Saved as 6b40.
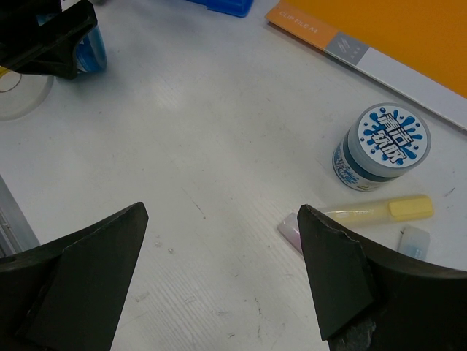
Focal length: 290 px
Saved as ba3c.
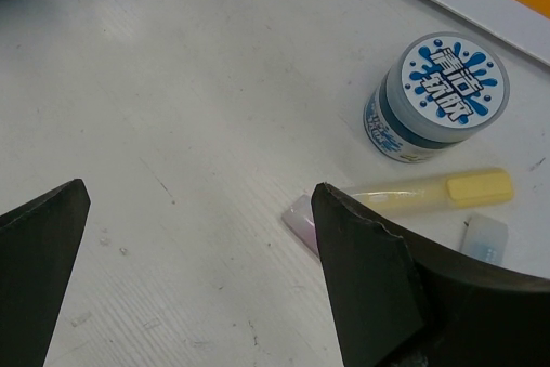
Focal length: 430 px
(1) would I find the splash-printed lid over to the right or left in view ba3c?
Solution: right
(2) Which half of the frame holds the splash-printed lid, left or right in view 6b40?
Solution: right
